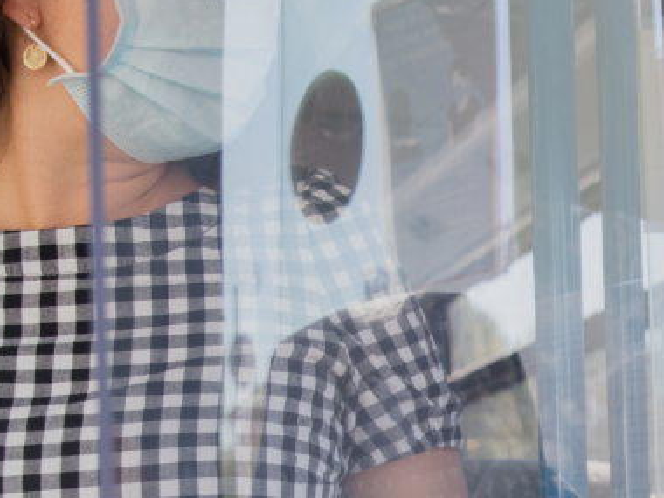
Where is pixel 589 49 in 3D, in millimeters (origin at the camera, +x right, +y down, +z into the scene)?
(161, -124, 1056)

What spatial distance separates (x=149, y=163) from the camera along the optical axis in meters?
0.93

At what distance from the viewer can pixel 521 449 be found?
987 mm

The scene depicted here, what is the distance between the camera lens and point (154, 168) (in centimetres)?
93

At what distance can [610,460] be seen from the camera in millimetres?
1014

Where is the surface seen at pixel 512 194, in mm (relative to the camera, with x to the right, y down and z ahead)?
(107, -32, 1004)

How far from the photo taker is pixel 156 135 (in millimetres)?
930

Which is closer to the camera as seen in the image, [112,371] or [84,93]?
[112,371]

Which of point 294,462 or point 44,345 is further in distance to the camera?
point 44,345

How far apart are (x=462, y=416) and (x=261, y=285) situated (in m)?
0.15

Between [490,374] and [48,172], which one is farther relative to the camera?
[48,172]

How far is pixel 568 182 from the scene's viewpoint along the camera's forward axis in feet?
3.36

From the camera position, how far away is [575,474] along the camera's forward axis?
997 millimetres

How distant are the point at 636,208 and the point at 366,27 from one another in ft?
0.69

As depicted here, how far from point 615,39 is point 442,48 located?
0.14 metres

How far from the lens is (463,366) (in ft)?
3.23

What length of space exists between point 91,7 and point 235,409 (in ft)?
0.70

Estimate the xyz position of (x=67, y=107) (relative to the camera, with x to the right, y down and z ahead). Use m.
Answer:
(-0.16, -0.09, 1.12)

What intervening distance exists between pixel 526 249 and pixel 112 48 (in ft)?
0.84

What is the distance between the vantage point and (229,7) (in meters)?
0.94

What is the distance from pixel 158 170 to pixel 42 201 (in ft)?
0.79
